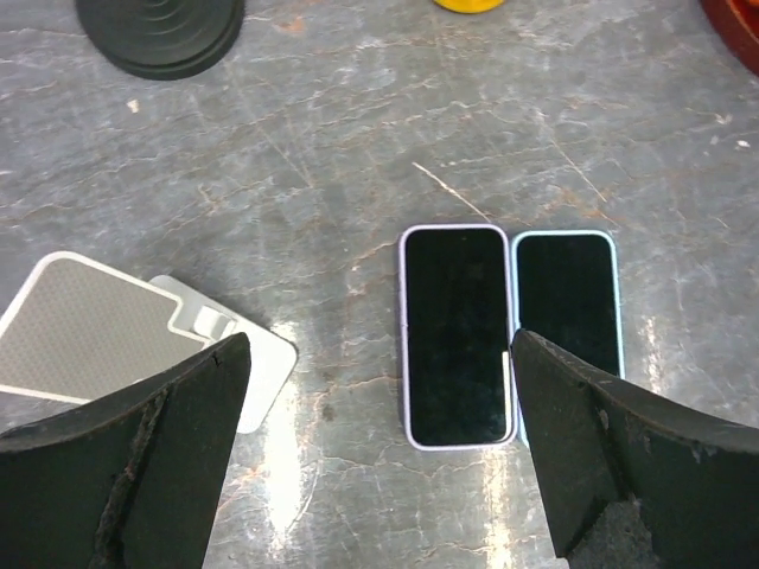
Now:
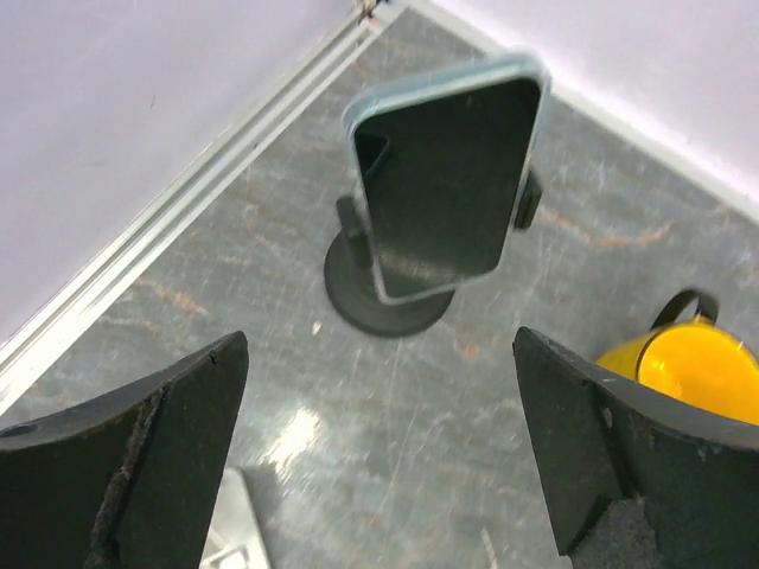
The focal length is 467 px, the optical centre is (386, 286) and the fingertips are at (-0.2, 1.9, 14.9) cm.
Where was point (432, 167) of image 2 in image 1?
out of view
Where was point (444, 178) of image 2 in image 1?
out of view
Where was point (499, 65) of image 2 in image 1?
out of view
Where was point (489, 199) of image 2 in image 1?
out of view
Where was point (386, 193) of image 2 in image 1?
out of view
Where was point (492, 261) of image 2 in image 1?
out of view
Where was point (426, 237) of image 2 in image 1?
out of view
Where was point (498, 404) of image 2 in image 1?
[354, 51]
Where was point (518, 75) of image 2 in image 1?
out of view
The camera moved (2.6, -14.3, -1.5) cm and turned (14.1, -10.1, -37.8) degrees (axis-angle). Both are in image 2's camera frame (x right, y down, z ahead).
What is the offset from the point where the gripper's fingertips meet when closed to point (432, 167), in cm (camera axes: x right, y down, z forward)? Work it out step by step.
Same point in image 1: out of view, so can't triangulate
Depth by eye ≈ 18.1 cm
Right of the camera = (x - centre x) · depth / focal length = (432 - 386) · 18.1 / 467 = 1.8 cm
Down from the camera = (y - centre y) · depth / focal length = (167 - 286) · 18.1 / 467 = -4.6 cm
From the fingertips = (right, down, depth) - fingertips = (1.8, -4.6, 18.1) - (-0.2, 1.9, 14.9) = (2.0, -6.5, 3.2) cm
Would the fingertips close on that exact spot? no
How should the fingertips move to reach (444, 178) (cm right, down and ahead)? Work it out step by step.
Same point in image 1: out of view, so can't triangulate
Depth by eye ≈ 18.8 cm
Right of the camera = (x - centre x) · depth / focal length = (444 - 386) · 18.8 / 467 = 2.3 cm
Down from the camera = (y - centre y) · depth / focal length = (178 - 286) · 18.8 / 467 = -4.3 cm
From the fingertips = (right, down, depth) - fingertips = (2.3, -4.3, 18.8) - (-0.2, 1.9, 14.9) = (2.5, -6.2, 3.9) cm
Would the fingertips close on that exact spot? no
